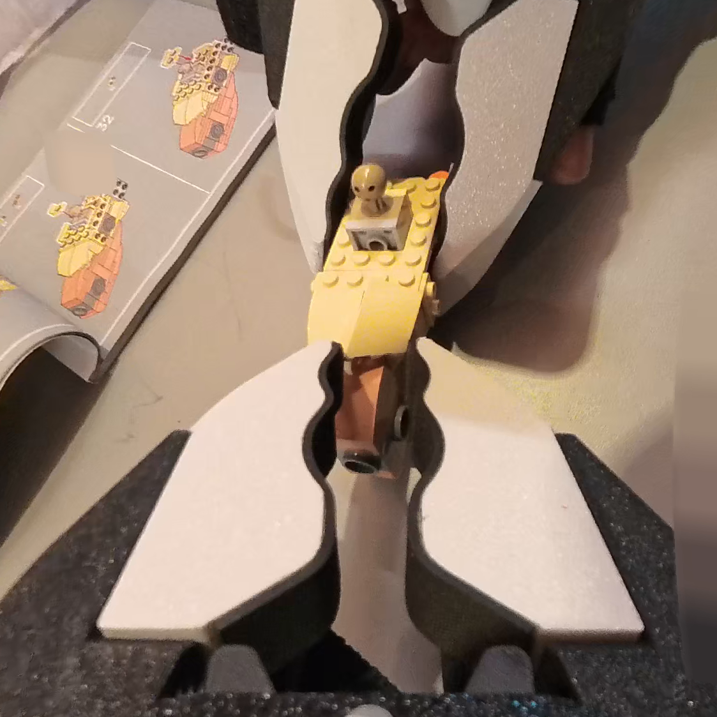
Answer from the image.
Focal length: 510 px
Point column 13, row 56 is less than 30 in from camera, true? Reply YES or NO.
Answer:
YES
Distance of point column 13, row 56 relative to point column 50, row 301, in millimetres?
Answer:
191 mm
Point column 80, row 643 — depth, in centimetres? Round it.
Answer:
6 cm
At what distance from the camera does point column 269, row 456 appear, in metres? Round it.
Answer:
0.09 m
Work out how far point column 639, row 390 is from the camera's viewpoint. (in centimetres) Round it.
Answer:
17 cm
